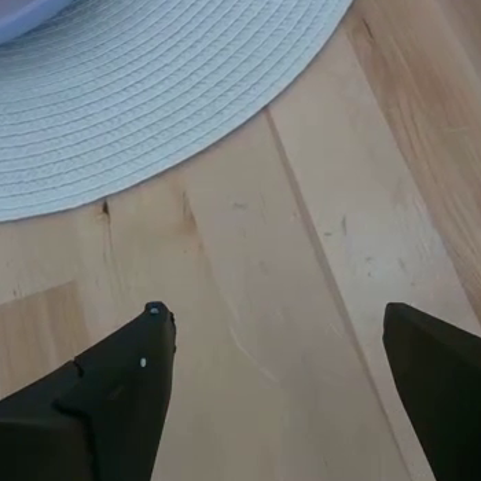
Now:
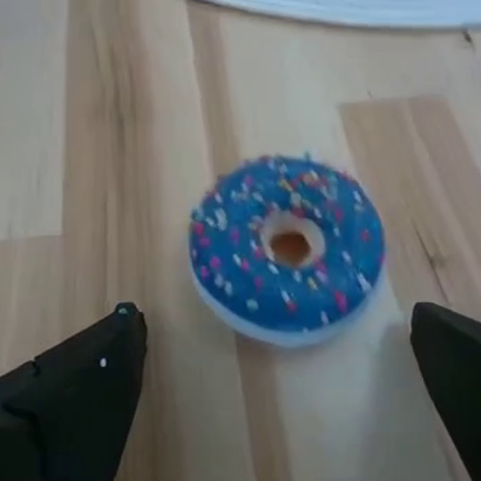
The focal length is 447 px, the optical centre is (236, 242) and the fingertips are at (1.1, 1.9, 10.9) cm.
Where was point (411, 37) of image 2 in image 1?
[55, 220]
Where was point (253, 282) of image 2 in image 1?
out of view
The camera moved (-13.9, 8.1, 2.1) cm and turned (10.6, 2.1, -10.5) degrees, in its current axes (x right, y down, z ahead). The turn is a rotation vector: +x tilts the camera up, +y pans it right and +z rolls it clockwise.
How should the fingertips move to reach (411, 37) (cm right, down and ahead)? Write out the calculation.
Match in image 1: (55, 220)
Lens distortion: small
With the camera's turn undone = (55, 220) rotated by (-10.6, -2.1, 10.5) degrees = (35, 268)
Parallax in x = 35 − 411 = -376 px
Pixels from centre = 35 − 236 = -201 px
Depth = (focal length × move right − pixels from centre × move ahead) / parallax = (447 × (-13.9) − (-201) × 2.1) / (-376) = (-6213.3 − (-422.1)) / (-376) = -5791.2 / (-376) = 15.4 cm
Right of the camera = (x − centre x) × depth / focal length = (411 − 236) × 15.4 / 447 = 6.0 cm
Down from the camera = (y − centre y) × depth / focal length = (37 − 242) × 15.4 / 447 = -7.1 cm
Offset = (right, down, depth) − fingertips = (6.0, -7.1, 15.4) − (1.1, 1.9, 10.9) = (4.9, -9.0, 4.5) cm
Would the fingertips close on that exact spot? no
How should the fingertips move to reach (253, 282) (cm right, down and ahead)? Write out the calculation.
Match in image 1: out of view, so can't triangulate
Depth ≈ 9.2 cm
Right of the camera = (x − centre x) × depth / focal length = (253 − 236) × 9.2 / 447 = 0.3 cm
Down from the camera = (y − centre y) × depth / focal length = (282 − 242) × 9.2 / 447 = 0.8 cm
Offset = (right, down, depth) − fingertips = (0.3, 0.8, 9.2) − (1.1, 1.9, 10.9) = (-0.8, -1.1, -1.7) cm
Would the fingertips close on that exact spot? maybe
